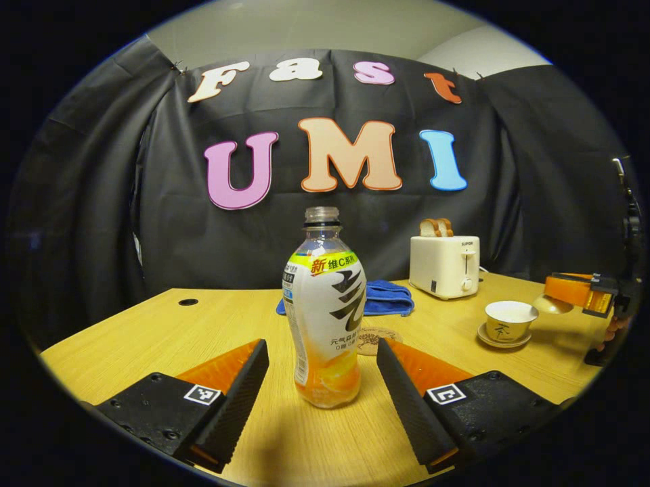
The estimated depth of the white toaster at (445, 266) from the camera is 0.440m.
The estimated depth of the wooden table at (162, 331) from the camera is 0.284m.
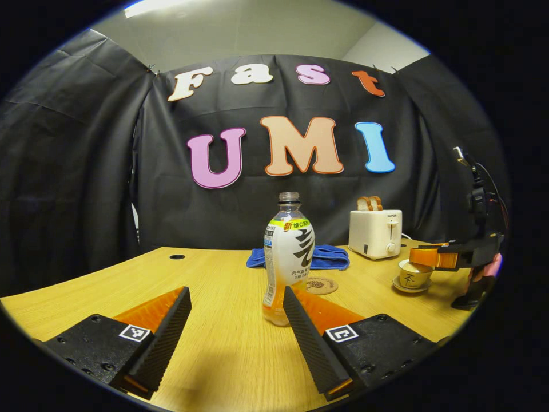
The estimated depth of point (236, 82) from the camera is 0.811m.
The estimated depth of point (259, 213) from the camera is 0.764m.
